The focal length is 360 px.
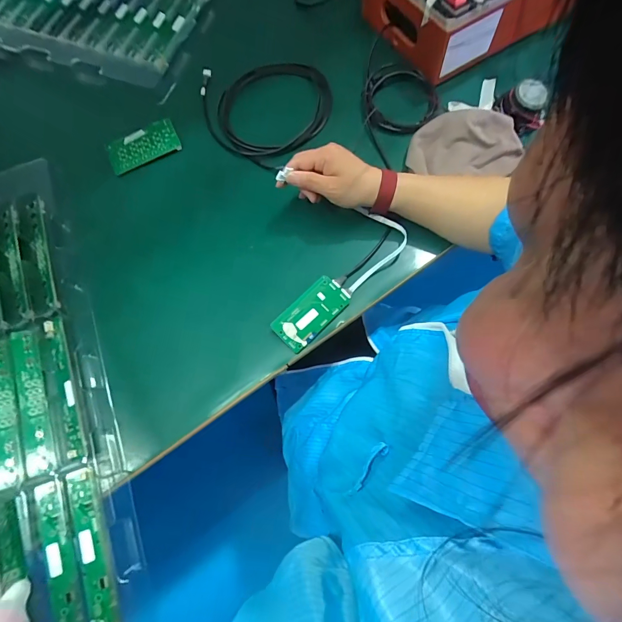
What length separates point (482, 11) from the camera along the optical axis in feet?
1.598

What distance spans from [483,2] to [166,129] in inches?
18.66

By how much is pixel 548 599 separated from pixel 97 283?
0.530m

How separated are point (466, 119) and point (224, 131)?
0.347 metres

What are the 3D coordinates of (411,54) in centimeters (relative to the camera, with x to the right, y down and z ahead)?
(16.0, -40.9, 57.2)

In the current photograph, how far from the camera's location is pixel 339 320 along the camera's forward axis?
0.456 m

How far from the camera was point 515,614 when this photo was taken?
5.11 inches

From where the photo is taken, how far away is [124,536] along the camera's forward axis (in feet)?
1.247

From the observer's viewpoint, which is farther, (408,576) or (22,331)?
(22,331)

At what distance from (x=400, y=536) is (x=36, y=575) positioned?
409mm

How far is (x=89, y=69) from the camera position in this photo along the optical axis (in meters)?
0.569

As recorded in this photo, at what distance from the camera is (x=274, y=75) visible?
0.569 metres

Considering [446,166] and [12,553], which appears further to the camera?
[446,166]

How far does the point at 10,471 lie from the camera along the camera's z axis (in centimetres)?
40.0

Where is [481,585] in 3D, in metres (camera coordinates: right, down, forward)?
(0.068, 0.109, 0.142)

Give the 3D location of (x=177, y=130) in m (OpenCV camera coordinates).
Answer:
(-0.203, -0.275, 0.546)

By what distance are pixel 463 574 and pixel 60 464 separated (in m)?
0.433

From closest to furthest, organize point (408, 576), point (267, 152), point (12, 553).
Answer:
point (408, 576), point (12, 553), point (267, 152)

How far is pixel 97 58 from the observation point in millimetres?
565

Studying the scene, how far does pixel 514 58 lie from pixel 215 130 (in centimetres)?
48.2

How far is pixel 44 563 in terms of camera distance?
37.5cm

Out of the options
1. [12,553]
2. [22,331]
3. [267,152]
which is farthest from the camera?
[267,152]
